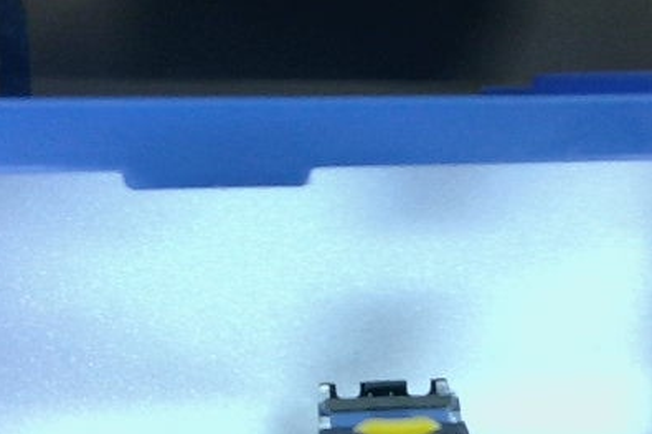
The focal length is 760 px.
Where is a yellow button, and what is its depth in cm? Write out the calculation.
Location: (382, 429)
Edges: (355, 431), (439, 428)
Apparent size = sqrt((439 - 355)^2 + (431 - 428)^2) = 84 px
Physical size ≈ 1.7 cm
Distance = focal length * physical size / apparent size = 760 * 1.7 / 84 = 15.4 cm
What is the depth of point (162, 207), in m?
0.239
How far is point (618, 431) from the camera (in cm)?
27.3
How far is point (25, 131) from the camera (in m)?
0.119
